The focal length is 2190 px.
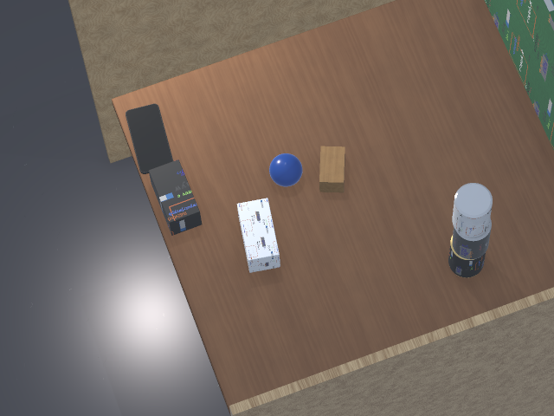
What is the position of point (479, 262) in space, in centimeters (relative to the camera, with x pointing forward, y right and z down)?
(447.3, 41.3, 11.1)

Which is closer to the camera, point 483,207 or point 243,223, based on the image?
point 483,207

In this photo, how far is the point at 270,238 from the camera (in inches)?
177.52

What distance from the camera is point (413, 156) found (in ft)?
15.254

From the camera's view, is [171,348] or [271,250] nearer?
[271,250]

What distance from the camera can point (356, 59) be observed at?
474.1 cm

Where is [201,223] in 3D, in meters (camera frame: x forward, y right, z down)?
(4.595, -0.159, 0.032)

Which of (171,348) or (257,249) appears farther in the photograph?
(171,348)

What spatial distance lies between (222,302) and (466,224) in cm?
57.2

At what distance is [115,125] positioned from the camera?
545.2cm

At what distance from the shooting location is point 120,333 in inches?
215.07

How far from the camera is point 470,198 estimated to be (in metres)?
4.252

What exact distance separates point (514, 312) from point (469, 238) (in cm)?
17.9

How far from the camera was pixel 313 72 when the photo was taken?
473.2 cm

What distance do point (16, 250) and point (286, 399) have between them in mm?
1503

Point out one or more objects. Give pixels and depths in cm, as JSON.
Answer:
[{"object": "ball", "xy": [286, 170], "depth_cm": 457.3}, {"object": "box", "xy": [259, 235], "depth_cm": 451.3}]

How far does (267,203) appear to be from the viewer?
4.539 metres

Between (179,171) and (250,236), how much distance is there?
0.210 m
